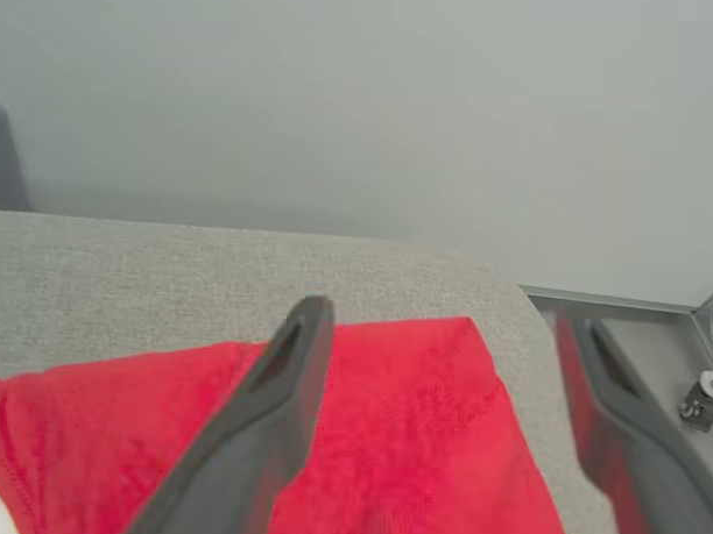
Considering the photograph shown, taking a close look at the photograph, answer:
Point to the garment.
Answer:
(396, 525)

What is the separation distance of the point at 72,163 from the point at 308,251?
37.2cm

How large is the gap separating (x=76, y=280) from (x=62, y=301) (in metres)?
0.015

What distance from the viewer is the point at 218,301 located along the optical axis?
1.005 ft

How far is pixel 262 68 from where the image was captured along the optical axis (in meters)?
0.539

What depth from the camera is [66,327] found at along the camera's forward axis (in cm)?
27.7

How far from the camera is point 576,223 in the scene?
703 millimetres

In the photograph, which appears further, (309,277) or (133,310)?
(309,277)

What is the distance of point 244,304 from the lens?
12.15 inches

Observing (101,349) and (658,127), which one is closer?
(101,349)

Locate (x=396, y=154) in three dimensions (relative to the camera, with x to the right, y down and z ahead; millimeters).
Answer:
(44, -121, 618)

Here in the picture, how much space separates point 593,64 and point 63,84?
488 millimetres

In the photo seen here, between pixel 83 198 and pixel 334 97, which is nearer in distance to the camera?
pixel 334 97

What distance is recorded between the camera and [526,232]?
714mm

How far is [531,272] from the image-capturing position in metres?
0.776

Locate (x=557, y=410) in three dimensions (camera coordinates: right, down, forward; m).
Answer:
(0.112, 0.080, 0.304)

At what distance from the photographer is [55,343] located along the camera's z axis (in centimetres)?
27.0

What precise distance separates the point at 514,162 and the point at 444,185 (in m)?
0.084
